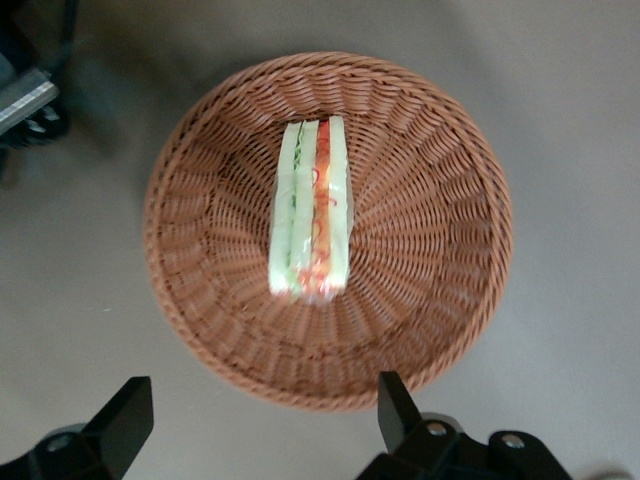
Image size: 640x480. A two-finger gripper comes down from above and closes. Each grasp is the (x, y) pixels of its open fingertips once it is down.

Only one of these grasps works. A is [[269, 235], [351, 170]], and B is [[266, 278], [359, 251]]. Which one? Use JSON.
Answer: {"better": "B", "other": "finger_hits_object"}

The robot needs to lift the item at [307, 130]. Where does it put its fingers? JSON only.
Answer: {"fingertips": [[254, 220], [366, 249]]}

